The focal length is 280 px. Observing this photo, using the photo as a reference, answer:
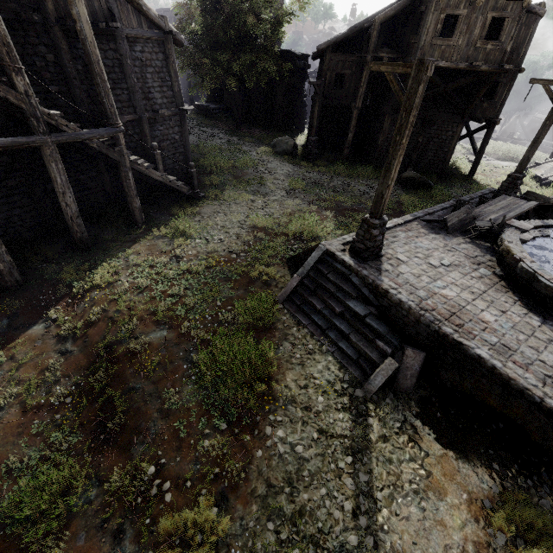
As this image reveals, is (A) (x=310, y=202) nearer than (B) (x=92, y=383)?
No

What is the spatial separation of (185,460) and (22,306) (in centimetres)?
710

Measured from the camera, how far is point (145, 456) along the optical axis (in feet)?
18.1

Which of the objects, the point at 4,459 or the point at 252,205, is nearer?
the point at 4,459

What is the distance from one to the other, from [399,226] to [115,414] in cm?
1046

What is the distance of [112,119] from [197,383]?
934 cm

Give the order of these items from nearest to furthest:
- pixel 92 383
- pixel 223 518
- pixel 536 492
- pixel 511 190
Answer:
pixel 223 518
pixel 536 492
pixel 92 383
pixel 511 190

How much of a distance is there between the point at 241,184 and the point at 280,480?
14.6 metres

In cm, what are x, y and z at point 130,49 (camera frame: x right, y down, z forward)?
(-600, -929, 1132)

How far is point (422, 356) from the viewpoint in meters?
6.59

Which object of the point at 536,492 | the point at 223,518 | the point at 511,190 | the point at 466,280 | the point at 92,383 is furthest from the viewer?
the point at 511,190

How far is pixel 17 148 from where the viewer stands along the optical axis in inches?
305

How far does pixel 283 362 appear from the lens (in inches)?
280

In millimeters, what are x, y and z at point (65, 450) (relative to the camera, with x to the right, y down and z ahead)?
(-4411, 3635, 5773)

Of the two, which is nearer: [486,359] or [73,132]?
[486,359]

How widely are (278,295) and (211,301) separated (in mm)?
2141

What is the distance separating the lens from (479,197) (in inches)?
484

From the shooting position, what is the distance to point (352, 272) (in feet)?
26.2

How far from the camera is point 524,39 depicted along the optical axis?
53.6ft

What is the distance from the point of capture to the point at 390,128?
19.5 metres

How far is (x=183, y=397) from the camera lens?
622cm

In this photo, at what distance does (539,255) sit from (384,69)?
709 centimetres

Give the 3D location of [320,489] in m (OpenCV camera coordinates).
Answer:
(0.81, 3.89, 5.05)
